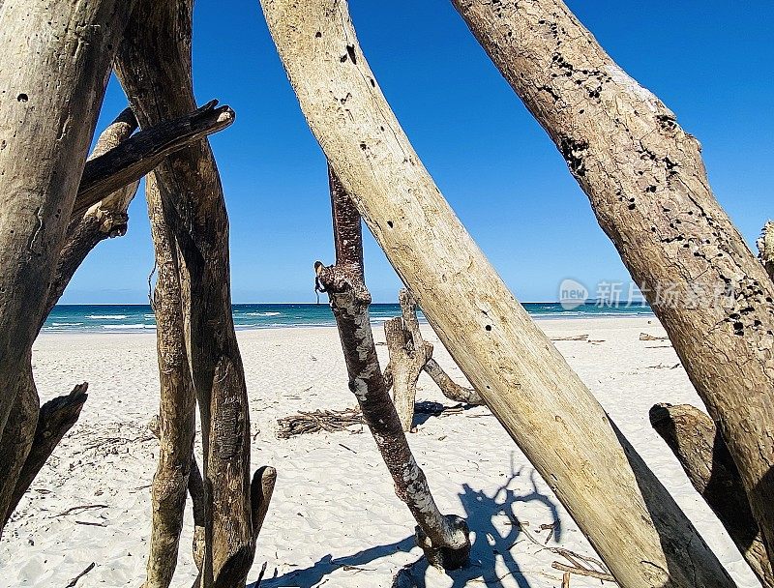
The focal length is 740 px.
### check: width of the driftwood log at [375, 394] < 0.073 metres? Yes or no?
No.

### Give the true size of the driftwood log at [375, 394] along its longest axis. Answer in m.
I'd guess 1.92 metres.

### Which has the larger distance to the camera, the driftwood log at [375, 394] or the small twig on sand at [582, 572]?
The small twig on sand.

